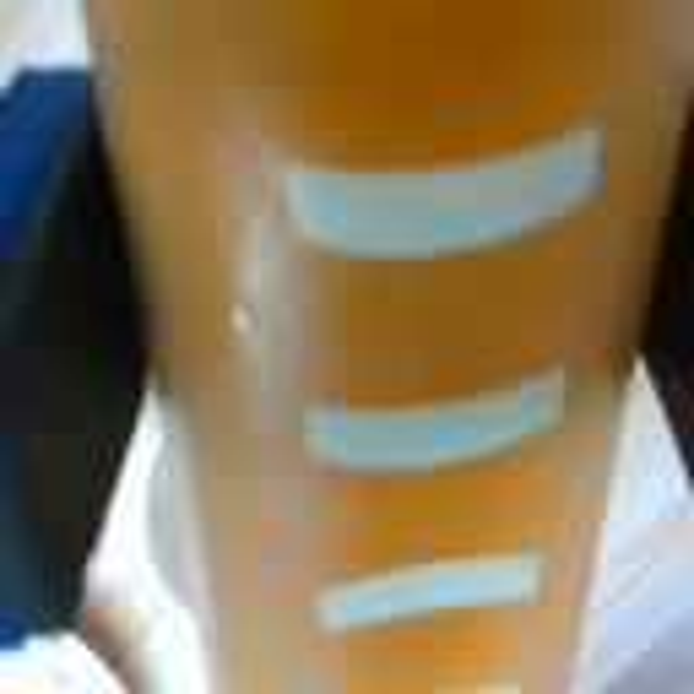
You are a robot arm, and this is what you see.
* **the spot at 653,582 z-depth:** 41.8 cm
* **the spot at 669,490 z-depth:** 39.7 cm
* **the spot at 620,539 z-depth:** 40.2 cm
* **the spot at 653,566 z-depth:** 41.3 cm
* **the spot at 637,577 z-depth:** 41.4 cm
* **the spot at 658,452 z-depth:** 38.7 cm
